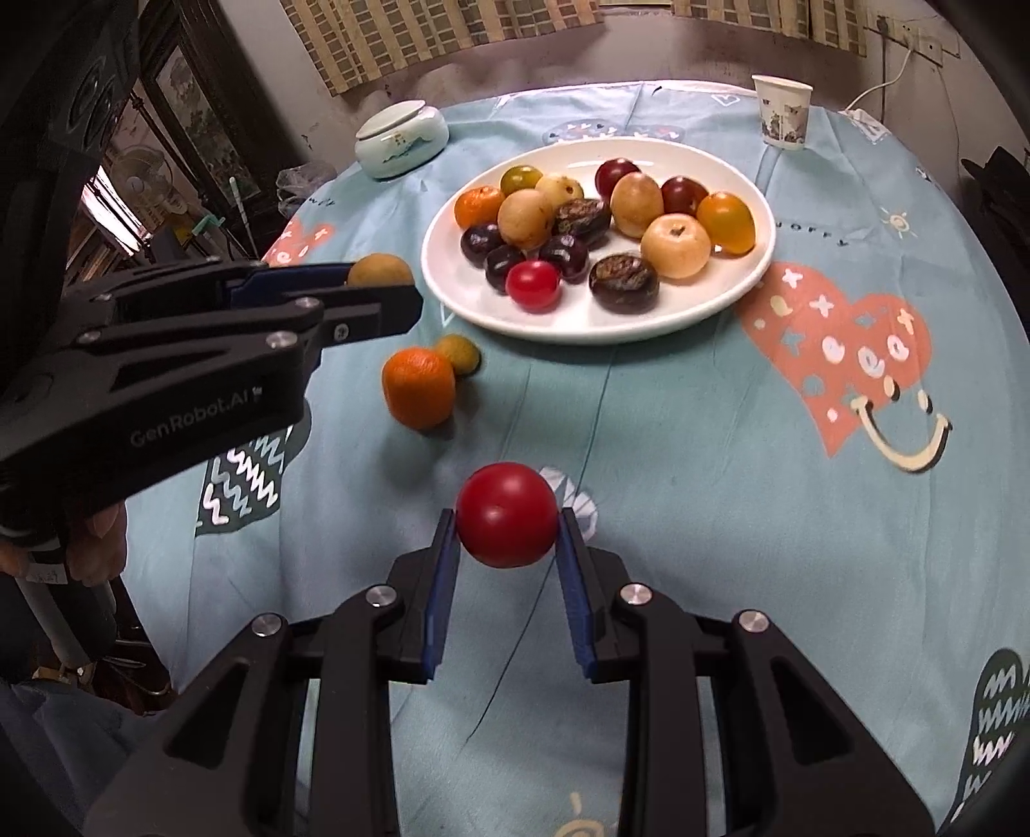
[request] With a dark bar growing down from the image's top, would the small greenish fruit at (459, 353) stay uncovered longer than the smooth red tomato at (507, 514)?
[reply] No
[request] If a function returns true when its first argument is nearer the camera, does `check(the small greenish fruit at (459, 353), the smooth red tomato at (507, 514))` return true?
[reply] No
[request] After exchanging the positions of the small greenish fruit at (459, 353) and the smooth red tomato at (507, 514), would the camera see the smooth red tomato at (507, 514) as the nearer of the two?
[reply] No
